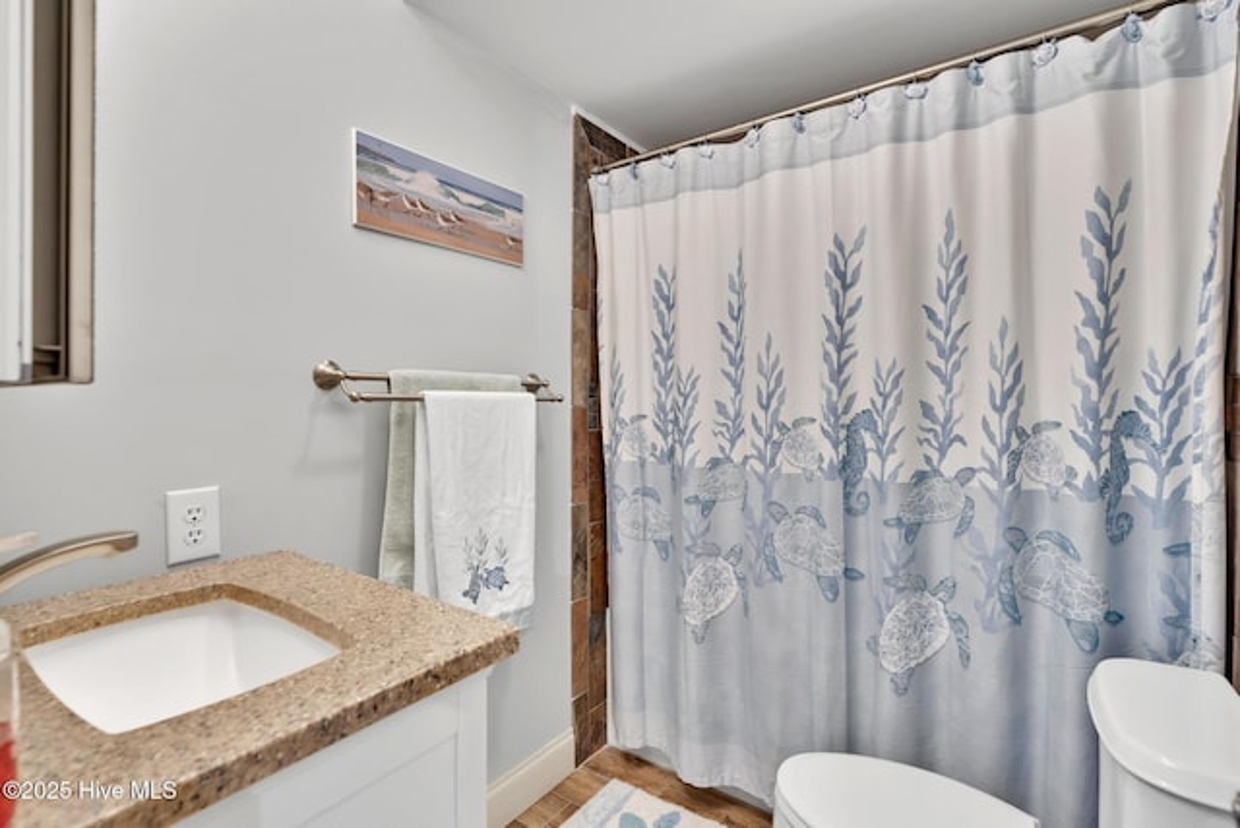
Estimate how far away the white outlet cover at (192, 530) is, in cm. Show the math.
Endpoints: (192, 488), (192, 562)
Actual span ≈ 13.2 cm
Span in pixels = 562 - 488 = 74 px
Focal length ≈ 580 px
Depth = focal length × actual span / span in pixels = 580 × 13.2 / 74 = 103.5 cm
